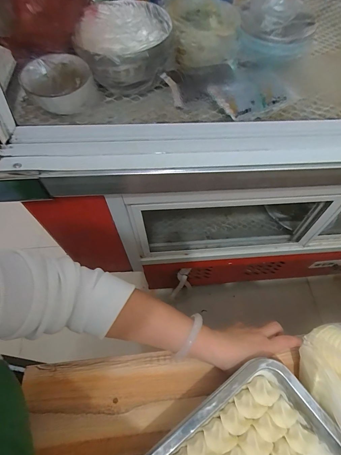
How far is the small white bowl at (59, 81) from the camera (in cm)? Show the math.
Opposite edges: (20, 84), (96, 84)
Real size: about 12.1 cm
Apparent size = 96 - 20 = 76 px
Focal length: about 260 px
Distance = focal length * real size / apparent size = 260 * 12.1 / 76 = 41.4 cm
